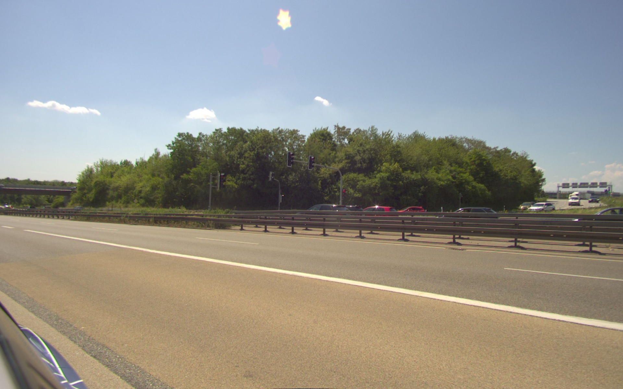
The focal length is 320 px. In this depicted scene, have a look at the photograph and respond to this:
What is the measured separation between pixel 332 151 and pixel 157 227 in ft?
146

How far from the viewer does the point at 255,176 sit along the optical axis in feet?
187

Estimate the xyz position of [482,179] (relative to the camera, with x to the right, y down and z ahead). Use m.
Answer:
(33.54, -2.61, 61.62)

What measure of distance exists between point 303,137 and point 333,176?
8.46 metres

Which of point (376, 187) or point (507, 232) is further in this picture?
point (376, 187)

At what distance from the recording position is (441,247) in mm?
11804

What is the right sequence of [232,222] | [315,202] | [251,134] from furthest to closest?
[251,134]
[315,202]
[232,222]

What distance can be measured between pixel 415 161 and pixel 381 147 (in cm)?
700

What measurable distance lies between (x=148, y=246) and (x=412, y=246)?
9330 millimetres

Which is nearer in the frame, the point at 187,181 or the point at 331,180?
the point at 331,180

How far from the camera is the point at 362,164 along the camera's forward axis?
58.2m

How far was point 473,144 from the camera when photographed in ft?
235

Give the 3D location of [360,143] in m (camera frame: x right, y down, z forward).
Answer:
(10.29, -9.35, 61.99)

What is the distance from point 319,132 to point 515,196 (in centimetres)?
4526

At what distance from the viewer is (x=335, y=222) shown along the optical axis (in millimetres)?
17489

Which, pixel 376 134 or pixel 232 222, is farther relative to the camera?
pixel 376 134

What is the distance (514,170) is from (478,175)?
11.8m

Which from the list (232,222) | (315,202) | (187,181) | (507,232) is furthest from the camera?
(187,181)

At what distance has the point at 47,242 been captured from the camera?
12.8 m

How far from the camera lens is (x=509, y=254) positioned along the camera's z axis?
9.63 metres

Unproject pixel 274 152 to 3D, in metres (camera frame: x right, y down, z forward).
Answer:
(-5.68, -7.07, 57.73)

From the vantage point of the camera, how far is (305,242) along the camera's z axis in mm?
13167

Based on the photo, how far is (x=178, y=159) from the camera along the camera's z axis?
65035mm
